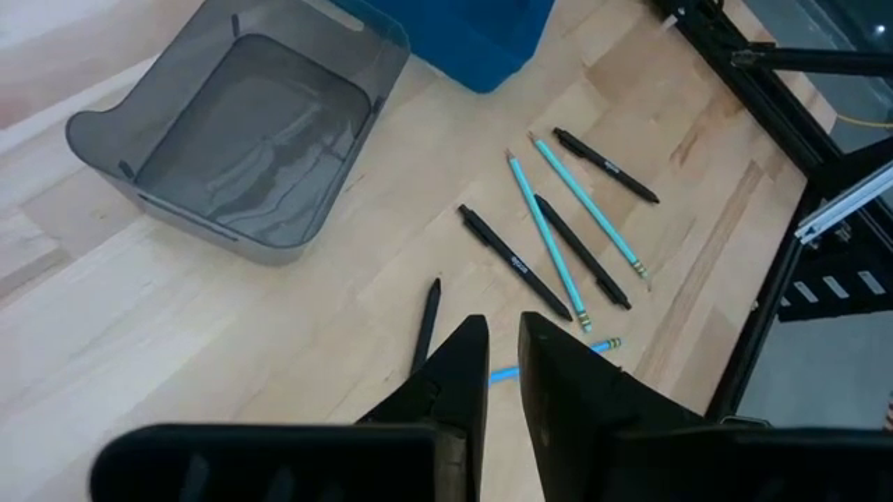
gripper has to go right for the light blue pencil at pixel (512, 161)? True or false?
True.

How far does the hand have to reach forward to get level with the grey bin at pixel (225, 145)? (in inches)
About 9.9 inches.

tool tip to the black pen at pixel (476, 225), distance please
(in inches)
About 11.5 inches.

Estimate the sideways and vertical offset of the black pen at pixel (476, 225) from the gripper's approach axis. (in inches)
0.4 inches to the right, 2.2 inches down.

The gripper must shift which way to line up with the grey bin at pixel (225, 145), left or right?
Left.

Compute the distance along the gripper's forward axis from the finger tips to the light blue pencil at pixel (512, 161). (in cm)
About 34.4 centimetres.

